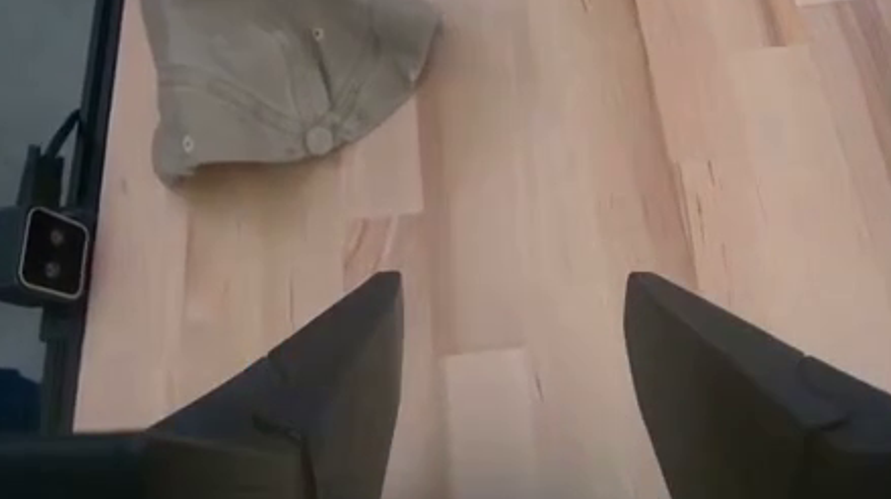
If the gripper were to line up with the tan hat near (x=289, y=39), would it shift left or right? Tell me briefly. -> To reach the tan hat near (x=289, y=39), the hand has to go left.
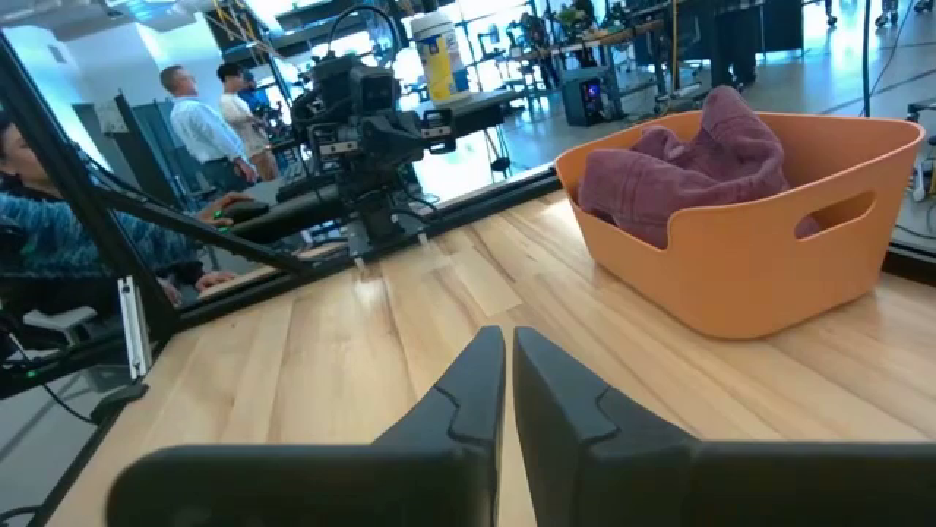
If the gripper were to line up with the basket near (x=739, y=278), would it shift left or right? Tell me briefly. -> To reach the basket near (x=739, y=278), the hand has to go right.
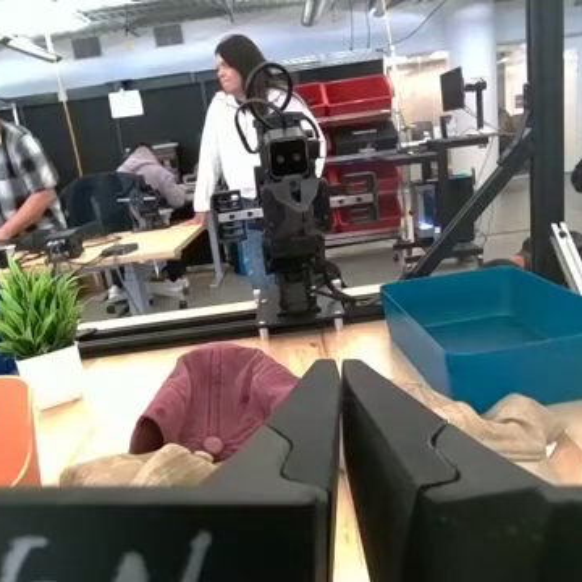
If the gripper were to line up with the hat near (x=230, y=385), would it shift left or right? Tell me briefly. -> To reach the hat near (x=230, y=385), the hand has to go left.
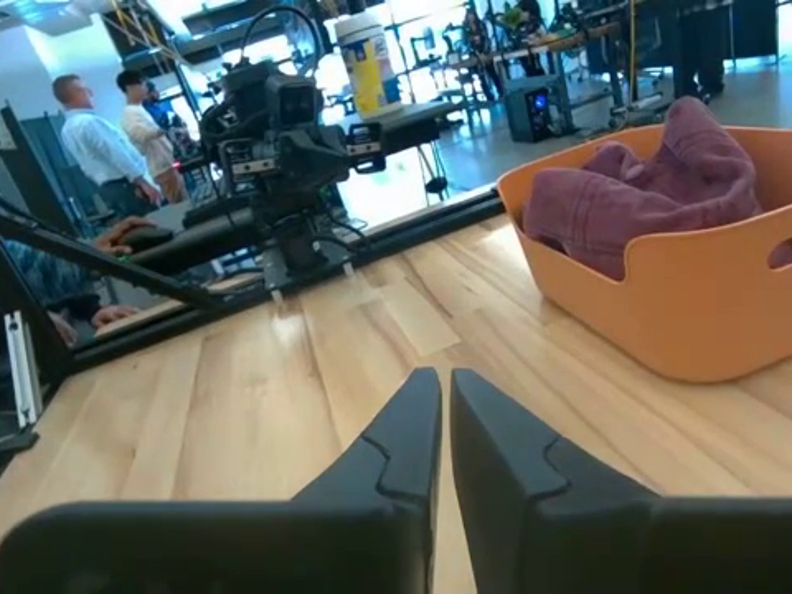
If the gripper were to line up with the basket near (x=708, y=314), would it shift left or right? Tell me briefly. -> To reach the basket near (x=708, y=314), the hand has to go right.
